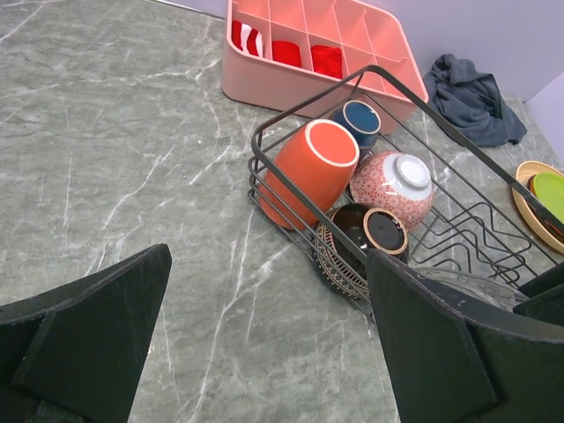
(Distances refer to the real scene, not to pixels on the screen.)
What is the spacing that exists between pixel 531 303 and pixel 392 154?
9.06 inches

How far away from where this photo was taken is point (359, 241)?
13.40 inches

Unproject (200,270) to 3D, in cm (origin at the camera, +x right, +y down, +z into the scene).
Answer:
(-8.2, 5.8, 35.3)

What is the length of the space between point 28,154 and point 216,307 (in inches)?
9.79

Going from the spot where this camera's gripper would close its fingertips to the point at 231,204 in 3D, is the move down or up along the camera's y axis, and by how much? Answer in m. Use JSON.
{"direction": "up", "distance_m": 0.028}

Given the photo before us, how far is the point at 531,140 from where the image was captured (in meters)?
0.749

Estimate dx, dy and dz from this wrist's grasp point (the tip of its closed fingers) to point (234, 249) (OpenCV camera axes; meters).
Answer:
(-0.044, 0.022, 0.229)

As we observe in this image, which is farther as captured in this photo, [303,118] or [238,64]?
[303,118]

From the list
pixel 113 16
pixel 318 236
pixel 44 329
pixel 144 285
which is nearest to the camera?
pixel 44 329

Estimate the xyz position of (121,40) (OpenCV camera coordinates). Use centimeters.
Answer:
(-22.1, -24.1, 47.3)

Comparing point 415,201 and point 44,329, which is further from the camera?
point 415,201

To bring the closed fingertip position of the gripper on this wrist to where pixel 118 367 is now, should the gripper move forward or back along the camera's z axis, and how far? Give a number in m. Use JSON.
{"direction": "back", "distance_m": 0.046}

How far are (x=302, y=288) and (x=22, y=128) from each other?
34.6 cm

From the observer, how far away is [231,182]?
42.0cm

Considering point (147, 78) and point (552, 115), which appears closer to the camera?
point (147, 78)

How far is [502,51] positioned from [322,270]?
0.682 metres

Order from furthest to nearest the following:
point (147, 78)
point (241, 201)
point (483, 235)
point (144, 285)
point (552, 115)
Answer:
point (552, 115) > point (483, 235) > point (147, 78) > point (241, 201) > point (144, 285)

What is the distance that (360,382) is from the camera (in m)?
0.353

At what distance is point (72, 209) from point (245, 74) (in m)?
0.259

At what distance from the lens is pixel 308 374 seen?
1.113 ft

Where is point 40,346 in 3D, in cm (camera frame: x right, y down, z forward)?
(-4.9, 2.7, 7.0)

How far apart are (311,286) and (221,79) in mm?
306

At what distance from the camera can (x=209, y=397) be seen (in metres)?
0.301

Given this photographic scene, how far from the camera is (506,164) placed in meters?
0.662

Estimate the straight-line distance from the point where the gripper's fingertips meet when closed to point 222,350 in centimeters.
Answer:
21.2

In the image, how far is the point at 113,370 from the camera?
0.330 feet

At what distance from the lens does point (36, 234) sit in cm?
31.7
